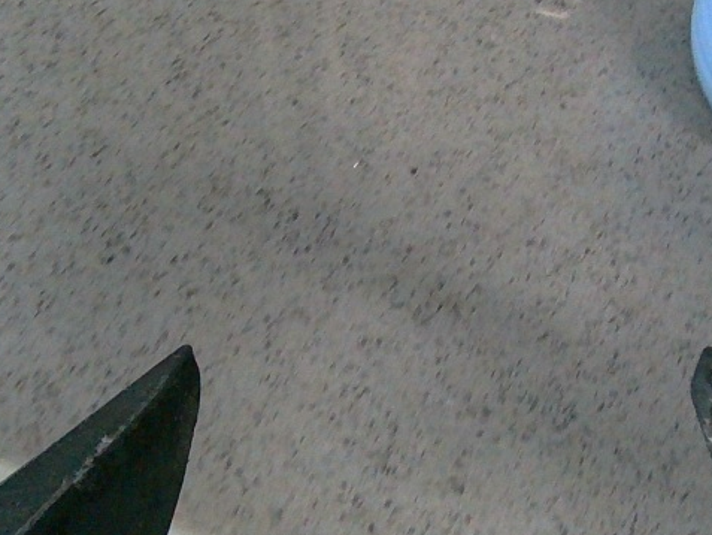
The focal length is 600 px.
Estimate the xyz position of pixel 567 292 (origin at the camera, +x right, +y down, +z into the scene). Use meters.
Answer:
(0.081, 0.009, 0.225)

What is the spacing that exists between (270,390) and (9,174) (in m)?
0.132

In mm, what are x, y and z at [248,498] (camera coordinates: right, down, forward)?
(-36, 77, 205)

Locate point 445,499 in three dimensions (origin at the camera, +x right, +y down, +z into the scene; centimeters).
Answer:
(3.1, 7.9, 20.5)

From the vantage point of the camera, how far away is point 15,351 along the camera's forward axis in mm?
216

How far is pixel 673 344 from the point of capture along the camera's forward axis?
8.67 inches

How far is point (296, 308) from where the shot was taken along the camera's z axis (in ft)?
0.727

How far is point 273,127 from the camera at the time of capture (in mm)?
241

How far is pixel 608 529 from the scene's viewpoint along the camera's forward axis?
0.203 m

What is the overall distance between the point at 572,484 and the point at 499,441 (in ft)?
0.096

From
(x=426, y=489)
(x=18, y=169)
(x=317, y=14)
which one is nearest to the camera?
(x=426, y=489)

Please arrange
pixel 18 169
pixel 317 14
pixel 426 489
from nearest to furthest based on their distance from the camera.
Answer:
pixel 426 489, pixel 18 169, pixel 317 14

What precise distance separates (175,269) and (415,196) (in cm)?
9.5

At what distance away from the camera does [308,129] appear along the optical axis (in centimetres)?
24.1

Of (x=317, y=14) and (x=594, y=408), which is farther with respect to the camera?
(x=317, y=14)

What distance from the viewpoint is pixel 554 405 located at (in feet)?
0.701

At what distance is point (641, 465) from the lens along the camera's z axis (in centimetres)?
20.9

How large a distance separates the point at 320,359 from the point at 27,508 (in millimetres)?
151

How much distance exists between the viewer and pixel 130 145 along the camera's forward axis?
0.238 m

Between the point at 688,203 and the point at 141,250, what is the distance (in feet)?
0.714

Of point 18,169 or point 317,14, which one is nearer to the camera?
point 18,169

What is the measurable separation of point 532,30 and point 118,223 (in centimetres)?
19.2

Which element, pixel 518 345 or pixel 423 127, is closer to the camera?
pixel 518 345
